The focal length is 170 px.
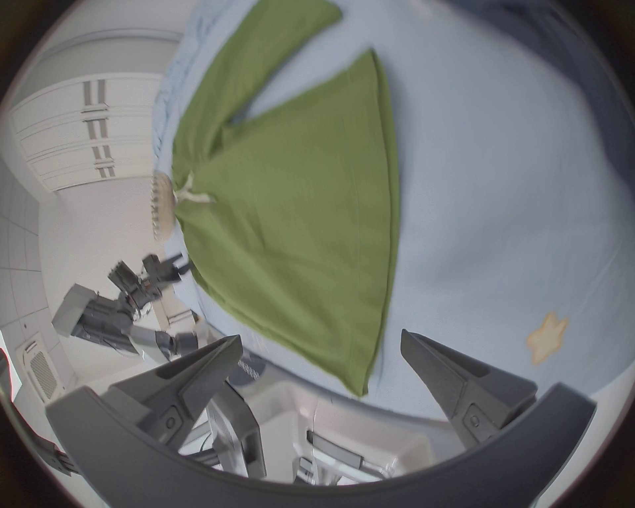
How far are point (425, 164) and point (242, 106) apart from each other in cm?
21.2

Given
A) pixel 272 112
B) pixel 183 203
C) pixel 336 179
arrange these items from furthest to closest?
pixel 183 203 → pixel 272 112 → pixel 336 179

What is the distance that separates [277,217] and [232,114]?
0.472ft

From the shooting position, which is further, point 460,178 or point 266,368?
point 266,368

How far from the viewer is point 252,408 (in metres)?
0.19

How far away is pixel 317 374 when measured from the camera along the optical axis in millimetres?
190

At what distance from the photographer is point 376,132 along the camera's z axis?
91mm

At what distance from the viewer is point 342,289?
0.14 m

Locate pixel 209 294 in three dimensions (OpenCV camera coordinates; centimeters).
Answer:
(-24.2, 9.0, 34.4)

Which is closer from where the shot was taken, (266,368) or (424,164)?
(424,164)

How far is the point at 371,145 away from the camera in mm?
95

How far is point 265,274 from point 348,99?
0.613 feet

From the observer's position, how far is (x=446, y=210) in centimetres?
8.0

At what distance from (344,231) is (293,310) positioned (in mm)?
104

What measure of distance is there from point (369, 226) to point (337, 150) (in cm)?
5.9

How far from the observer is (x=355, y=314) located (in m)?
0.13

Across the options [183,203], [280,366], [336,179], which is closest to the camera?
[336,179]

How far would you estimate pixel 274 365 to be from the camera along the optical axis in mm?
253

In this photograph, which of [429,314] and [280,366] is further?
[280,366]

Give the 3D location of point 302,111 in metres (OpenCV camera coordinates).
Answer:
(-0.012, -0.120, 0.118)

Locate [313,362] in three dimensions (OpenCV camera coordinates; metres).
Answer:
(-0.004, 0.122, 0.176)

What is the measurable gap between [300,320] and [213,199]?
0.709 ft

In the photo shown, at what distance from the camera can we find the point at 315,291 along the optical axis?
15.3 centimetres
